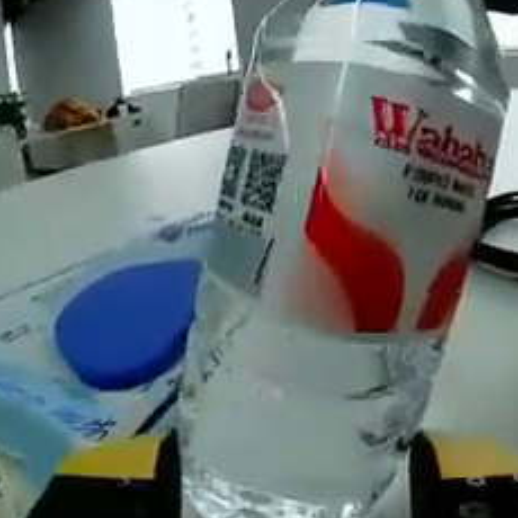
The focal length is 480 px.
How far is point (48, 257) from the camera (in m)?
0.385
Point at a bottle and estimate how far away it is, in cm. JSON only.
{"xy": [372, 95], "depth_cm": 8.1}
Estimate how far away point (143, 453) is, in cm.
9.1
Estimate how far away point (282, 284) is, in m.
0.085
